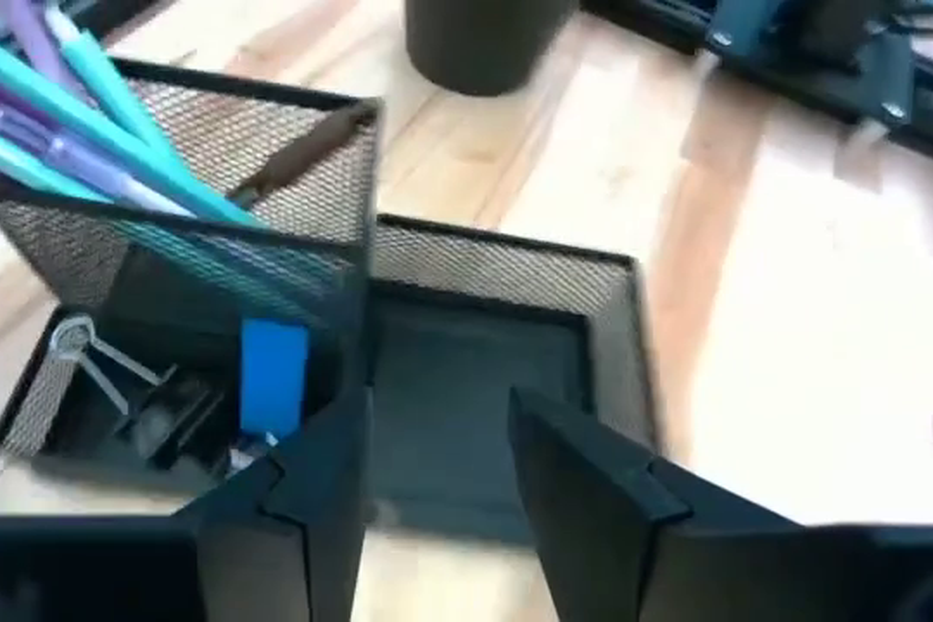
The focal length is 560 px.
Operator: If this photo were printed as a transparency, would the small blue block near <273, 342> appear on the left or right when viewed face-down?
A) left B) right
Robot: B
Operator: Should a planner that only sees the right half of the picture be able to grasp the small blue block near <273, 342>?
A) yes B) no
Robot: B
